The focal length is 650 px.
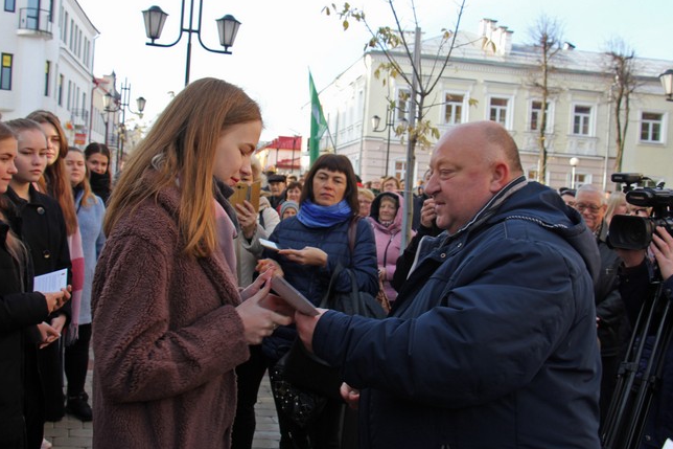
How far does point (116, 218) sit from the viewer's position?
6.89 feet

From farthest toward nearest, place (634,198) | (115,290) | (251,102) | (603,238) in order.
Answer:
(603,238) → (634,198) → (251,102) → (115,290)

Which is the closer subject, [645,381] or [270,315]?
[270,315]

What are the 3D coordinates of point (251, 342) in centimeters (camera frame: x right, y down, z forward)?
(-28, 39, 216)

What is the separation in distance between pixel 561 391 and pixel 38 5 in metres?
48.7

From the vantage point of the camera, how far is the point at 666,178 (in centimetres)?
4250

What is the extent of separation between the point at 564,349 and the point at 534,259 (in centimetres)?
35

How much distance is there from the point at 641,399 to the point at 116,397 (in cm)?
245

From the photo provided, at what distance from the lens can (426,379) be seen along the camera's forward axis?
1.90 metres

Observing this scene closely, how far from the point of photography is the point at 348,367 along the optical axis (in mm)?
2059

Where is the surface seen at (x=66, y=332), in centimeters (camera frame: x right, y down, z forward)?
(-209, 83, 505)

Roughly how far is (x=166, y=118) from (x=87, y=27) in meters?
62.3

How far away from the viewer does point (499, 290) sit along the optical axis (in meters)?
1.88

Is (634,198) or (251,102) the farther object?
(634,198)

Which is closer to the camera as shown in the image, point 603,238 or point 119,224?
point 119,224

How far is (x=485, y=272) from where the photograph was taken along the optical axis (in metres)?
1.97

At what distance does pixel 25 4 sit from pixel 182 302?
47.7 m

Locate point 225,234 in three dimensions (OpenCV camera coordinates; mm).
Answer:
(-389, 36, 2264)

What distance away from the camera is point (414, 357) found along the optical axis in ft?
6.31

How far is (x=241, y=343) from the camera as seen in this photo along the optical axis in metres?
2.09

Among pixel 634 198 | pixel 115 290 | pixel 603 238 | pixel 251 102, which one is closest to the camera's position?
pixel 115 290

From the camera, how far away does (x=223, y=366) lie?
80.7 inches

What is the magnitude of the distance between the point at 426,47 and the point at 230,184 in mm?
38464
